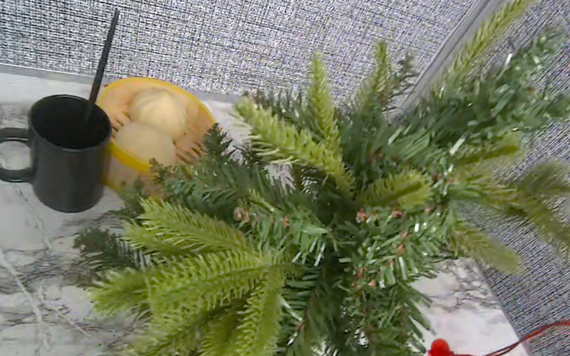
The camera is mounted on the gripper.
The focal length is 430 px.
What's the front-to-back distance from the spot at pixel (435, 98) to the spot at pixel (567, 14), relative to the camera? 19.6 inches
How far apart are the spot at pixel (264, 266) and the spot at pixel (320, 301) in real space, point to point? 2.0 inches
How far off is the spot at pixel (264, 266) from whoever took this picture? 9.4 inches
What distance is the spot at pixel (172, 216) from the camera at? 9.2 inches
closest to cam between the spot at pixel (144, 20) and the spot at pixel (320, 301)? The spot at pixel (320, 301)
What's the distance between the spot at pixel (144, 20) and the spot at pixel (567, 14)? 26.0 inches
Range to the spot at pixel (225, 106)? 29.6 inches
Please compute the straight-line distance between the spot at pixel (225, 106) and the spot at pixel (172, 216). 21.1 inches
